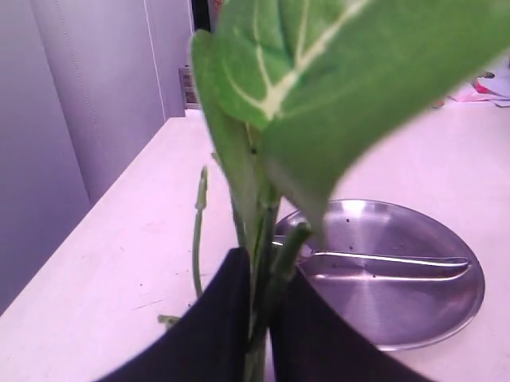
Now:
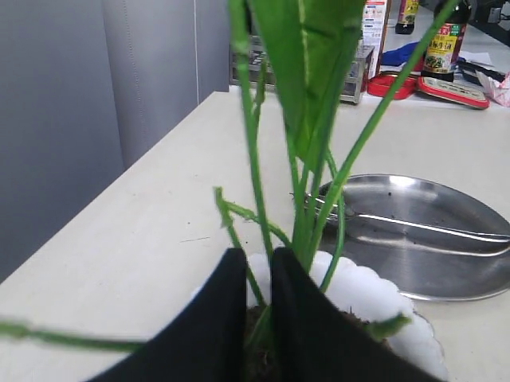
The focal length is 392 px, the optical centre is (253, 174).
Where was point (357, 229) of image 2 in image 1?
[316, 266]
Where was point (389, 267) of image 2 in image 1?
[351, 309]
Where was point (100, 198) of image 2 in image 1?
[47, 266]
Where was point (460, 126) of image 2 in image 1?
[415, 131]
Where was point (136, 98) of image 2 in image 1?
[94, 128]
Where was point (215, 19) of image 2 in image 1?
[169, 33]
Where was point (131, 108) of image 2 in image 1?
[89, 140]
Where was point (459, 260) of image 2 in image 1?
[419, 291]
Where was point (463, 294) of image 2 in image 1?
[423, 335]
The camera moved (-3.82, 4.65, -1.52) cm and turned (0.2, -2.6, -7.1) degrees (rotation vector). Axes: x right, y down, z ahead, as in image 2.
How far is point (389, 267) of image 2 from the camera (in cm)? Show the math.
Same point in image 1: (351, 309)
Lens distortion: small
With the camera's turn undone = (351, 309) rotated by (-0.2, 2.6, 7.1) degrees = (352, 324)
Shift in y = 324 − 267 = 57 px
Pixels from centre = 324 − 174 = 150 px
Depth = (focal length × move down − pixels from centre × move ahead) / shift = (392 × 4.65 − 150 × (-1.52)) / 57 = (1822.8 − (-228)) / 57 = 2050.8 / 57 = 36.0 cm
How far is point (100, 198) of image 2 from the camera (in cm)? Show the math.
Same point in image 1: (47, 266)
Lens distortion: small
With the camera's turn undone = (47, 266) rotated by (-0.2, 2.6, 7.1) degrees = (59, 241)
Shift in y = 241 − 198 = 43 px
Pixels from centre = 241 − 174 = 67 px
Depth = (focal length × move down − pixels from centre × move ahead) / shift = (392 × 4.65 − 67 × (-1.52)) / 43 = (1822.8 − (-101.84)) / 43 = 1924.64 / 43 = 44.8 cm
